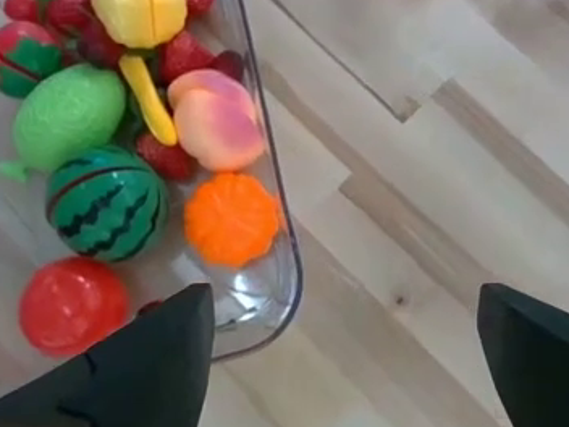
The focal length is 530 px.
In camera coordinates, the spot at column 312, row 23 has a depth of 339 millimeters.
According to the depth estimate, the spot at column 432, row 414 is 295 millimeters from the camera.
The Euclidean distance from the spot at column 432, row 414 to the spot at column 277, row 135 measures 189 millimeters.
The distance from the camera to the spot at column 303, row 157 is 325 millimeters.
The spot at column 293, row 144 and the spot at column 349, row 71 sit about 59 millimeters from each other.
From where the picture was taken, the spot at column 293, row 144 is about 327 millimeters away.
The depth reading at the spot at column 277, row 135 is 328 millimeters.
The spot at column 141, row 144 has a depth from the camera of 299 millimeters.
